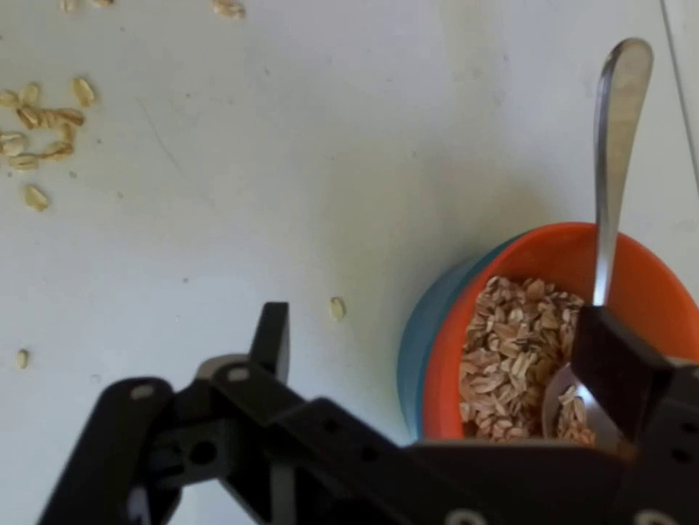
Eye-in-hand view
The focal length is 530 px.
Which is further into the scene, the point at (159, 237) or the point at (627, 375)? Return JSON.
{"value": "point at (159, 237)"}

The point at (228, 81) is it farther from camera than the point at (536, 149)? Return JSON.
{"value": false}

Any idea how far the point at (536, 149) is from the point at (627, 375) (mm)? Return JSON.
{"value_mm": 138}

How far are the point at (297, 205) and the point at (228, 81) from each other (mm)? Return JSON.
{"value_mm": 55}

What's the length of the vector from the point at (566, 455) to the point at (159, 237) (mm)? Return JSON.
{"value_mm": 157}

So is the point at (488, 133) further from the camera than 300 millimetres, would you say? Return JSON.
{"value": false}

